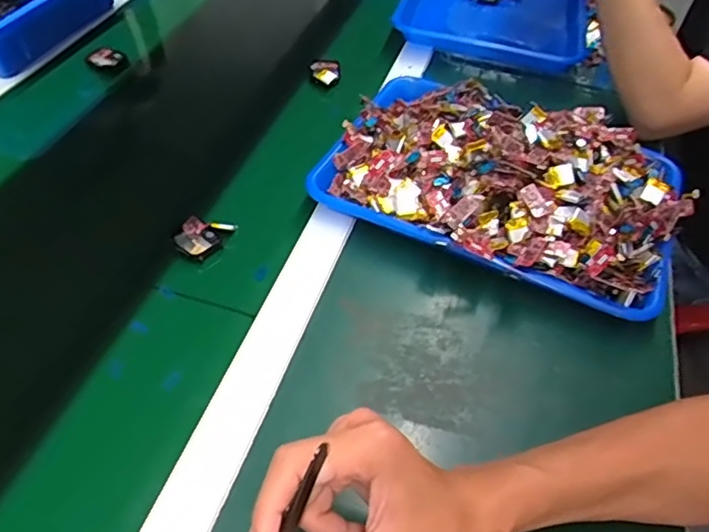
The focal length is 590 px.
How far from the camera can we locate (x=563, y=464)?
34.3cm

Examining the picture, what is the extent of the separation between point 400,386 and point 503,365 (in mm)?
88

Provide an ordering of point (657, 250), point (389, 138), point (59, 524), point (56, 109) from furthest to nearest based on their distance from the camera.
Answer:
point (56, 109) → point (389, 138) → point (657, 250) → point (59, 524)

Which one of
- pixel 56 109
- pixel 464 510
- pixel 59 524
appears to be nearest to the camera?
pixel 464 510

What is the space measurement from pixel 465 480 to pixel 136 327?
0.29 m

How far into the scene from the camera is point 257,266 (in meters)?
0.53

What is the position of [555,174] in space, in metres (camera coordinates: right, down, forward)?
(0.176, -0.080, 0.518)

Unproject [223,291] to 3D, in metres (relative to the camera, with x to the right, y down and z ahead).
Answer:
(-0.112, 0.022, 0.506)

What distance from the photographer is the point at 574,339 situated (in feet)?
1.59

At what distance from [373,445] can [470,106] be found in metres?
0.41

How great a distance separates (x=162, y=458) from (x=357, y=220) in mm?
261

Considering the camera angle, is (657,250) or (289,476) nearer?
(289,476)

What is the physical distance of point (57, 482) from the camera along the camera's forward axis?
1.275ft

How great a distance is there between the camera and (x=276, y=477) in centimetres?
27.5

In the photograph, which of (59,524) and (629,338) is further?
(629,338)

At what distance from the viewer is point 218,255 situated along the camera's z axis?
21.11 inches

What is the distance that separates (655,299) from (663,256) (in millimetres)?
55

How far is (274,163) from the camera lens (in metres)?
0.75

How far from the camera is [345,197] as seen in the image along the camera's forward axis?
558mm

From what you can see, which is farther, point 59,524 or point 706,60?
point 706,60

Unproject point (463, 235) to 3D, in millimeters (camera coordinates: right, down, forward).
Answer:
(92, -25, 496)

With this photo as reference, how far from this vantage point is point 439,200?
53.1 cm

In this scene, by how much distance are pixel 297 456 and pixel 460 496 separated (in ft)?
0.32
